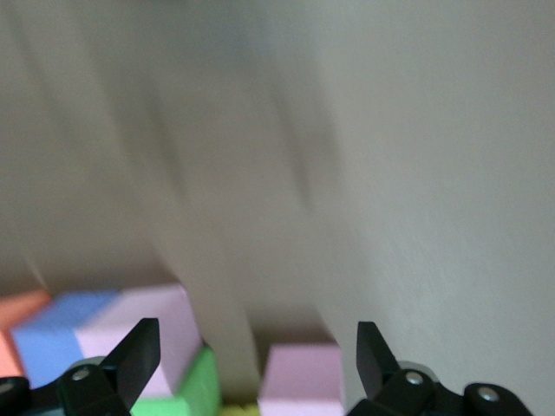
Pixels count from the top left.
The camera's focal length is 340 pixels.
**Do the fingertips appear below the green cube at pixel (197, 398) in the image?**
no

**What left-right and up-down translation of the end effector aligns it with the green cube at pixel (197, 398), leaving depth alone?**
5.8cm left, then 9.9cm down

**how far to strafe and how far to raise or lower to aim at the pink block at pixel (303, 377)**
2.9cm right, then 7.5cm down

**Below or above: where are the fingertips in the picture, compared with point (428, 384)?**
above

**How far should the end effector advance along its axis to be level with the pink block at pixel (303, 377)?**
roughly 8.9cm

